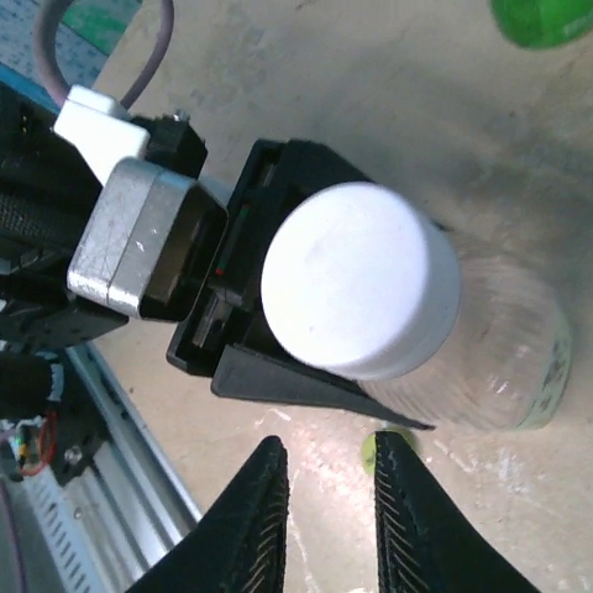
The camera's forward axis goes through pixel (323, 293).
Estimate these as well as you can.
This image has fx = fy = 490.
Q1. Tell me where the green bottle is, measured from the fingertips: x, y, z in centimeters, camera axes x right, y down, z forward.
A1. (12.1, -18.9, 18.3)

